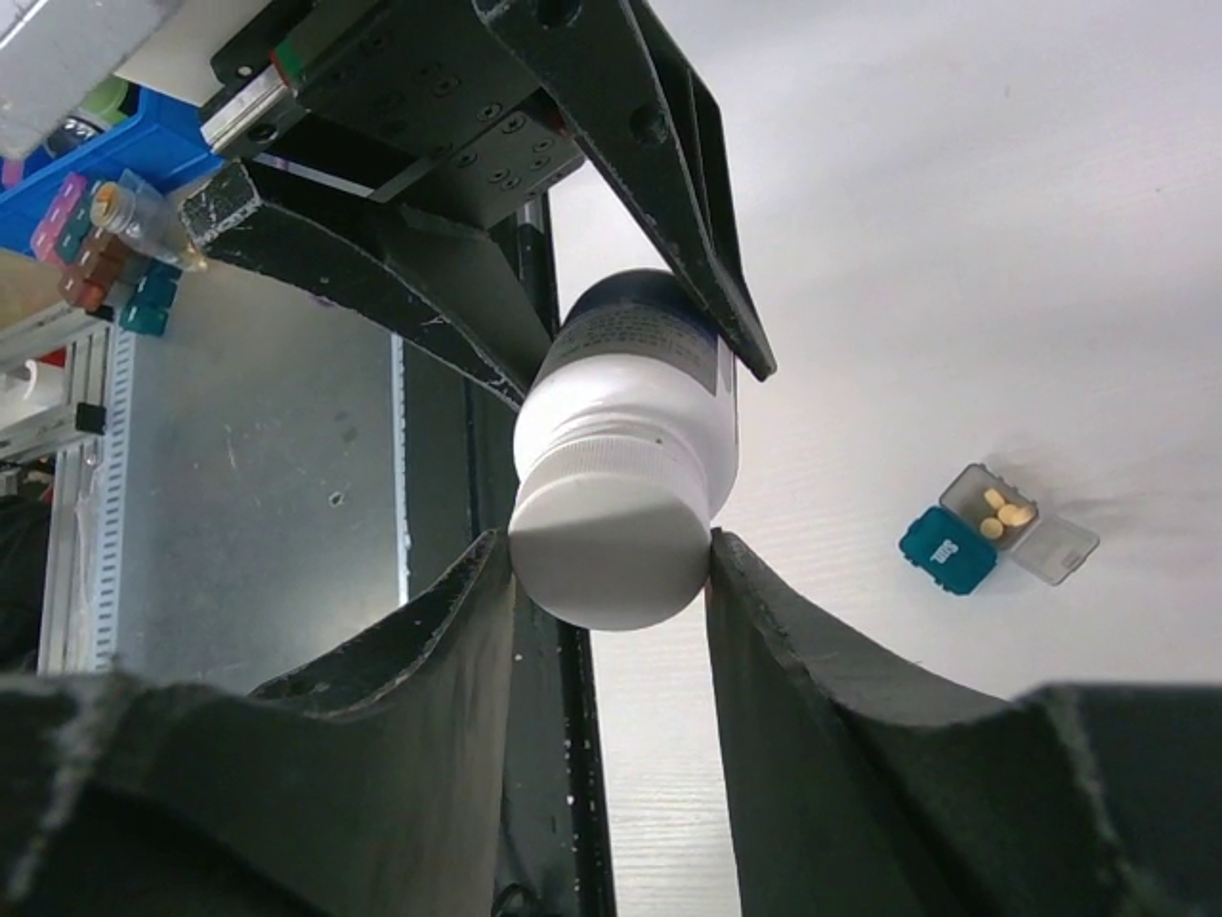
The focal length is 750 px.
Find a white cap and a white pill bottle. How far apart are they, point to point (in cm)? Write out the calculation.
White cap: at (608, 526), depth ≈ 13.6 cm
White pill bottle: at (625, 438), depth ≈ 13.8 cm
Gap in the image plane ≈ 1.6 cm
Depth gap = 13.8 − 13.6 = 0.2 cm
Straight-line distance = √(gap in the image plane² + depth gap²) = √(1.6² + 0.2²) = 1.6 cm
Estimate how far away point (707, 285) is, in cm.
18.0
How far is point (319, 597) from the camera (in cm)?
56.1
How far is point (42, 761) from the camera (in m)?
0.032
